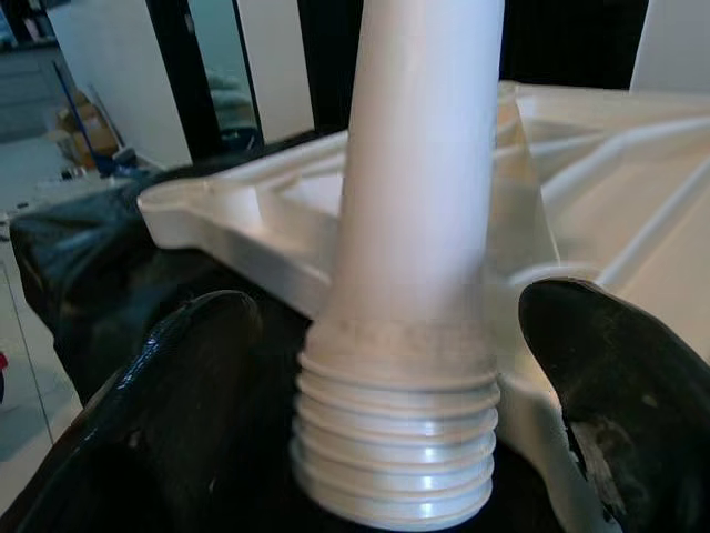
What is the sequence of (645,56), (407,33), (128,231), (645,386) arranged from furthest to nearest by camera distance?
1. (645,56)
2. (128,231)
3. (407,33)
4. (645,386)

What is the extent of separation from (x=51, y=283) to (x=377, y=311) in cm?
28.3

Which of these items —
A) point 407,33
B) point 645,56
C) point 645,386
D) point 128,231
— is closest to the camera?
point 645,386

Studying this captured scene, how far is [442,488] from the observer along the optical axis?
0.266 ft

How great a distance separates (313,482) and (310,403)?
1.4 centimetres

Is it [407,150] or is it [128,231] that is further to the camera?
[128,231]

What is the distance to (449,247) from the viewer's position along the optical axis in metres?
0.091

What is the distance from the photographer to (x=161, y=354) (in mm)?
69

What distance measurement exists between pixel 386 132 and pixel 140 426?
0.072 meters

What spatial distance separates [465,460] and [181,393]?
0.051 m

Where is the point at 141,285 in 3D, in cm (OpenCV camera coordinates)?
(-12.4, 1.5, 26.0)

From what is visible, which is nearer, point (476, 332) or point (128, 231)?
point (476, 332)

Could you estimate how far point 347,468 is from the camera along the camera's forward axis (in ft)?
0.266

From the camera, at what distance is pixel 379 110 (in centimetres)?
9.9

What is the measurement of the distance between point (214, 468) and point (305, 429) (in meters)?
0.019

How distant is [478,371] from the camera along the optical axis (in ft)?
0.274

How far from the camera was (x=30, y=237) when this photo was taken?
1.201 feet

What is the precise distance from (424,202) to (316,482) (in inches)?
2.29

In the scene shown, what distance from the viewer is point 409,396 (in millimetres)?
80

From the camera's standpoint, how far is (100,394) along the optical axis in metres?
0.065

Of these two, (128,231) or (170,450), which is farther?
(128,231)

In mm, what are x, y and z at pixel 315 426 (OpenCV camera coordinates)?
(-7, 32, 85)

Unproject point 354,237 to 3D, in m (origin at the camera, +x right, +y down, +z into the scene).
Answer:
(0.000, -0.005, 0.096)
